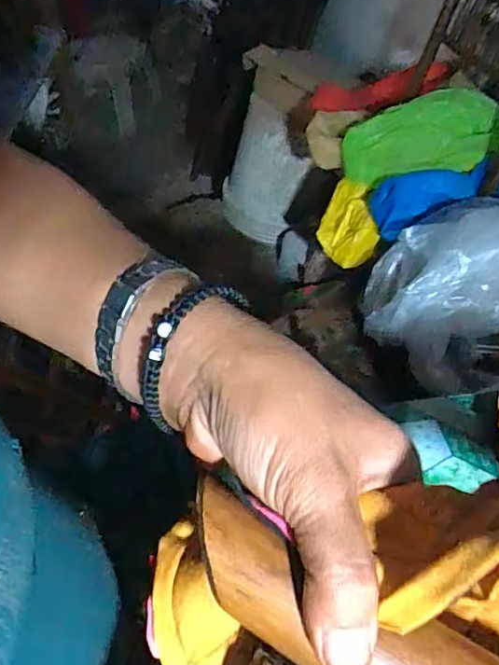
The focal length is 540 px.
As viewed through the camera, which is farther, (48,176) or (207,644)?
(48,176)

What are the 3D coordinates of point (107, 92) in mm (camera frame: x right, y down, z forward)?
(-542, -915, 2106)

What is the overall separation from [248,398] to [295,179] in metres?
1.162

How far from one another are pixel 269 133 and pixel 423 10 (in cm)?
39.7

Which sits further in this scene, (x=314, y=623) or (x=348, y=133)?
(x=348, y=133)

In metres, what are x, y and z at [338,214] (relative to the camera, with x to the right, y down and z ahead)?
(0.141, -0.188, 0.865)

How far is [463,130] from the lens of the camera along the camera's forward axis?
0.840 metres

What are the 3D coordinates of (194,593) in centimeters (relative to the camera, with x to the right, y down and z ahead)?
(-2.0, 9.7, 19.8)

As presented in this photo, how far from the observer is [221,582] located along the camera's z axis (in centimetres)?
17.2

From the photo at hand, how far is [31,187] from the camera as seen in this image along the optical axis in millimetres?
298

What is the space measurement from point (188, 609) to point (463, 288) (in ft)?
1.692

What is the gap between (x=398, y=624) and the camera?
0.511 feet

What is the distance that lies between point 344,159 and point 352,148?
2.2cm

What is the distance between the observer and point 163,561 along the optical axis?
8.46 inches

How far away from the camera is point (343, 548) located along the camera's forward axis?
0.156 meters

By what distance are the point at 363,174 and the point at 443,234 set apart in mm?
246

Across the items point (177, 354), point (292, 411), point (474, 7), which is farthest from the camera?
point (474, 7)

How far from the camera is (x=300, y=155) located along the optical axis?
1.247m

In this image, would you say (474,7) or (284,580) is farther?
(474,7)

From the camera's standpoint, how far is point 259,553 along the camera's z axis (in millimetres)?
173

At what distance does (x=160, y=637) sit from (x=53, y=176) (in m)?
0.237

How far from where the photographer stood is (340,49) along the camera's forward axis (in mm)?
1420

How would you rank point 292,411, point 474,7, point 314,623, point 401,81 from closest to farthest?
point 314,623
point 292,411
point 474,7
point 401,81
